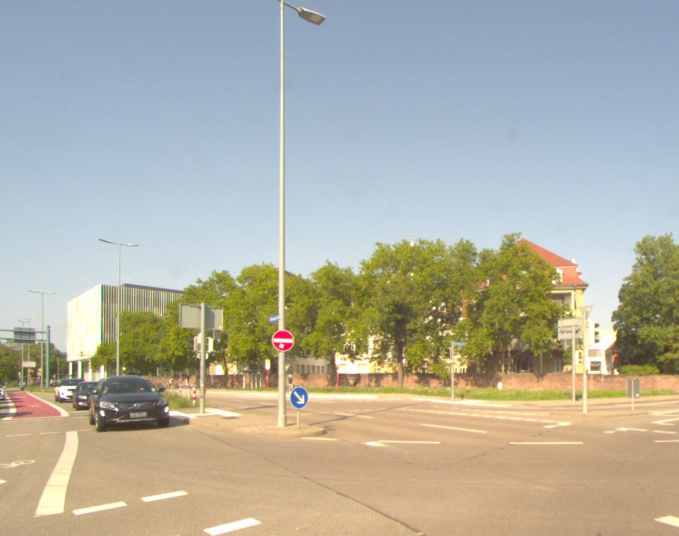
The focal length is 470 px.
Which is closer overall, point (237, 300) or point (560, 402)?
point (560, 402)

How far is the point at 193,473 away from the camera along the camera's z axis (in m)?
8.40

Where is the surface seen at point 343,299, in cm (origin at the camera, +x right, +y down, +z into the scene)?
(98, 405, 6250)

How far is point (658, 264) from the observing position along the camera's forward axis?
6118cm

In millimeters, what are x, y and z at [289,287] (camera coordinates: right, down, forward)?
(-5653, 2635, 63448)

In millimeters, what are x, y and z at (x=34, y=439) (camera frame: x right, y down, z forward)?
(-8580, 5056, 15085)

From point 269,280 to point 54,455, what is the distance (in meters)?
63.5

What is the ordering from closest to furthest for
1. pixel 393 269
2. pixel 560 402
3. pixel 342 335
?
pixel 560 402 → pixel 342 335 → pixel 393 269

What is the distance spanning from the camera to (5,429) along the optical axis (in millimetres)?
18422

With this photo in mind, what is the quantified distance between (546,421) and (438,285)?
46.3 metres

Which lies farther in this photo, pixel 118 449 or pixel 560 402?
pixel 560 402

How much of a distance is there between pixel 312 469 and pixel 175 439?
22.4ft

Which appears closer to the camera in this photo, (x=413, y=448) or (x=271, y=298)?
(x=413, y=448)

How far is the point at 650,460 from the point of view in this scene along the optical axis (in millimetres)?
7040

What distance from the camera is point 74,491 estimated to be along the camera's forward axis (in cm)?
778

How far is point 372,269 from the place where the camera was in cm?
5810

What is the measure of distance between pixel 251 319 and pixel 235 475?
7236cm

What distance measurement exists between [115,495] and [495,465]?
19.4 feet

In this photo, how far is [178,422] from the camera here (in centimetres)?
1796

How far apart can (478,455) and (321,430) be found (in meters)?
5.66

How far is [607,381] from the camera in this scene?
161 ft

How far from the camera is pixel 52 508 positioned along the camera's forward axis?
6.76 meters

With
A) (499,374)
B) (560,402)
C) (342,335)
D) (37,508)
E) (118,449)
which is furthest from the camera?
(342,335)
